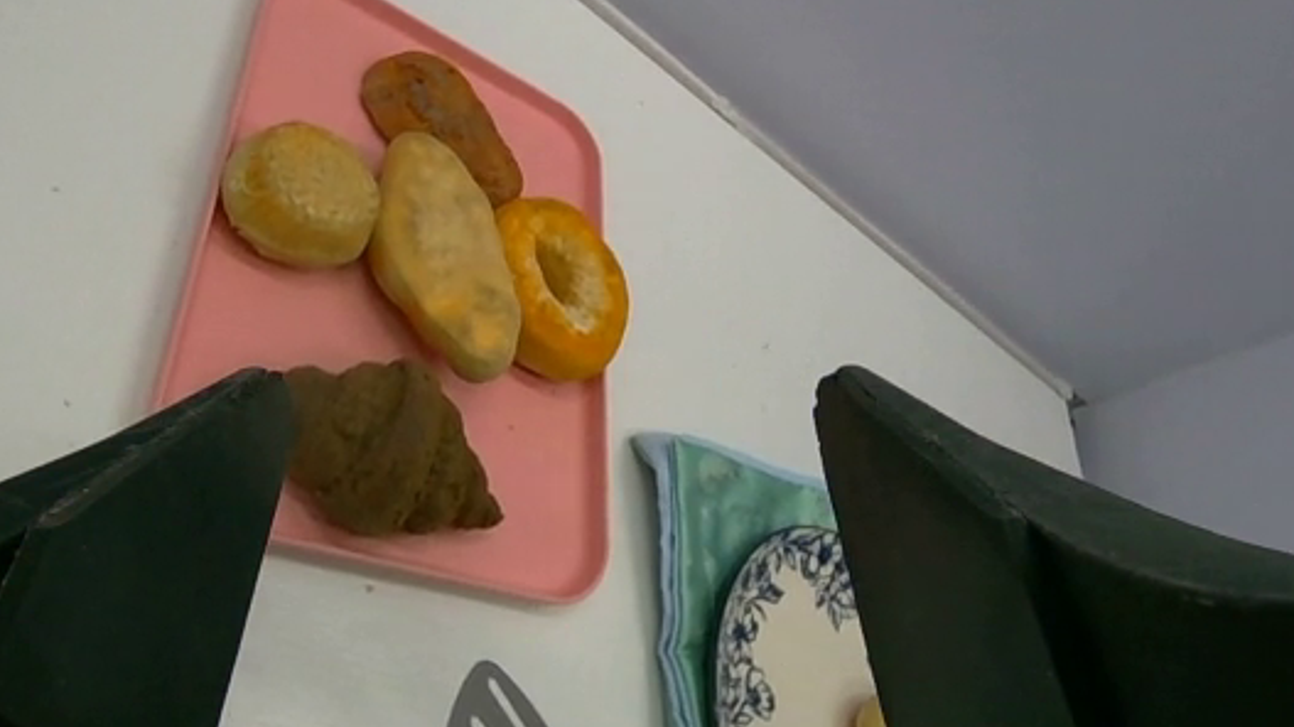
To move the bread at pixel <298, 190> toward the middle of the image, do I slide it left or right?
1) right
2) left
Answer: 1) right
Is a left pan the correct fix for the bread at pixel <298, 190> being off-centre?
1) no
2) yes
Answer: 2) yes
